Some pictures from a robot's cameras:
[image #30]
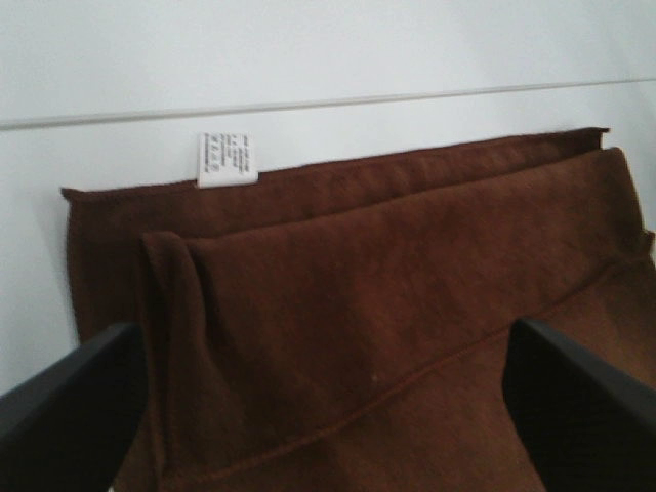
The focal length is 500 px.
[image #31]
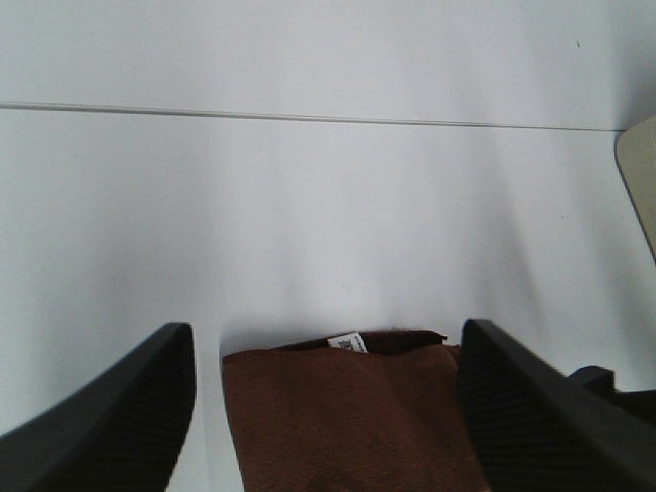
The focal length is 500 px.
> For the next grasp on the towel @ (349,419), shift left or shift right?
Right.
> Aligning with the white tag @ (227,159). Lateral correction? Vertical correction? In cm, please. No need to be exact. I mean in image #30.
Left: 5 cm and up: 2 cm.
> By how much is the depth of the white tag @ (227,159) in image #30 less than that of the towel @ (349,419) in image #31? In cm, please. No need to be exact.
6 cm.
